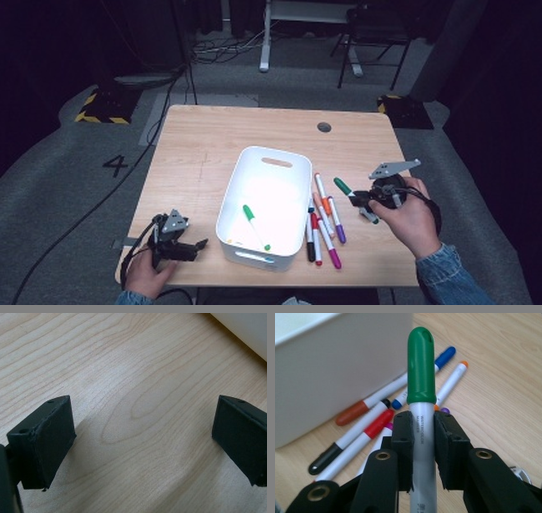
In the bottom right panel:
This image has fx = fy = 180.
Looking at the green-capped marker at pixel (421, 366), how wide is it?
0.7 in
nearer the camera? the green-capped marker at pixel (421, 366) or the bin at pixel (305, 376)
[A] the green-capped marker
[B] the bin
A
